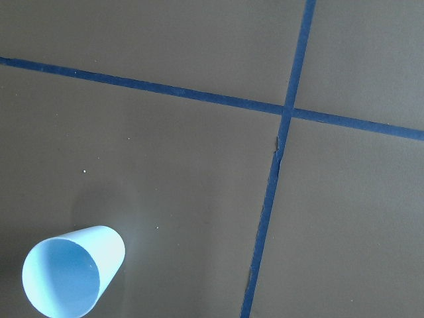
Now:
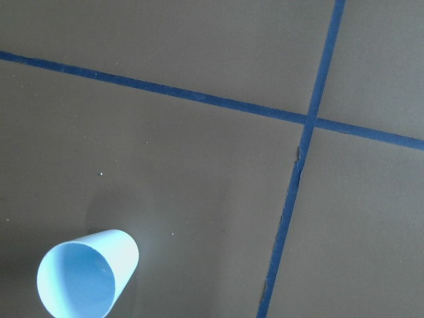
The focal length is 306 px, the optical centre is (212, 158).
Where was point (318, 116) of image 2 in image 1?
[295, 106]
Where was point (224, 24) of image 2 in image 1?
[201, 19]
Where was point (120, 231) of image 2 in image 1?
[106, 227]
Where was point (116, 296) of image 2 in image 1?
[101, 291]
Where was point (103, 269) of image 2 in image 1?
[88, 265]
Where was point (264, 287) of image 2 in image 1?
[249, 275]
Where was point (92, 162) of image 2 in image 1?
[75, 160]
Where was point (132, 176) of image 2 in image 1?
[116, 172]
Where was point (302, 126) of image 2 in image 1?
[280, 116]
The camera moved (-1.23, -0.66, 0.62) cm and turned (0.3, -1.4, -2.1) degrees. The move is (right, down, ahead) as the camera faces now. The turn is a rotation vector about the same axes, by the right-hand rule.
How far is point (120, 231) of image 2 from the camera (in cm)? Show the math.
Match in image 1: (106, 227)
Lens distortion: small
Corrected for the turn = (106, 227) rotated by (-0.3, 1.4, 2.1) degrees = (112, 224)
Disparity in x = 112 - 120 = -8 px, too small to triangulate
Depth by eye ~ 34.6 cm
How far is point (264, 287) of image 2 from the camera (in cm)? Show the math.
Match in image 1: (249, 275)
Lens distortion: small
Corrected for the turn = (249, 275) rotated by (-0.3, 1.4, 2.1) degrees = (252, 279)
Disparity in x = 252 - 264 = -12 px
Pixels from centre = 252 - 212 = 40 px
Depth = (focal length * move right - pixels from centre * move ahead) / disparity = (306 * (-1.23) - 40 * 0.62) / (-12) = (-376.38 - 24.8) / (-12) = -401.18 / (-12) = 33.4 cm
